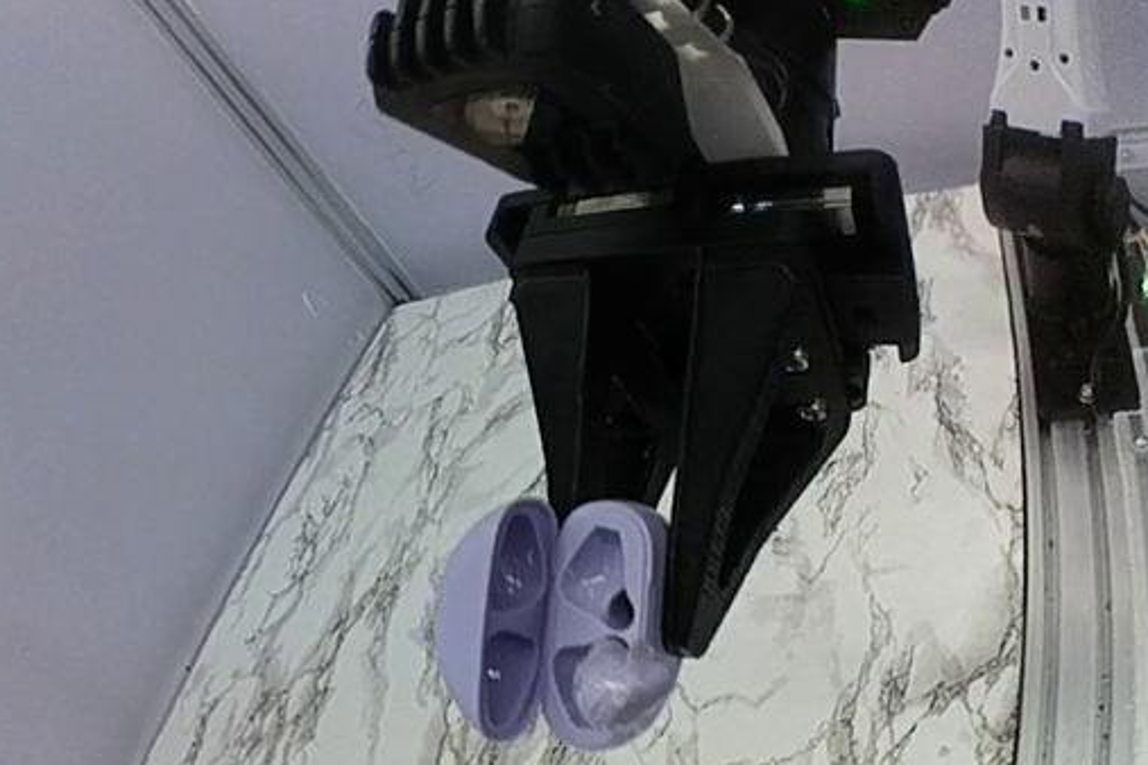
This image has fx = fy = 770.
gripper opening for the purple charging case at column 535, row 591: 4.1 centimeters
